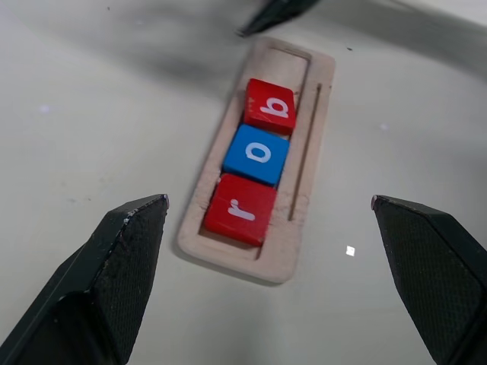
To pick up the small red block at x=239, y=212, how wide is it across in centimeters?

Maybe 3.0 cm.

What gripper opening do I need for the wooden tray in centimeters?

It's about 6.0 cm across.

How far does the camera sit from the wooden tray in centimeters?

The wooden tray sits about 21.3 cm away.

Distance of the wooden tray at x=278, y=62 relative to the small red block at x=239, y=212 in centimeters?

Best guess: 12.2 cm.

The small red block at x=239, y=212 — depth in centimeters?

I'd say 15.0 cm.

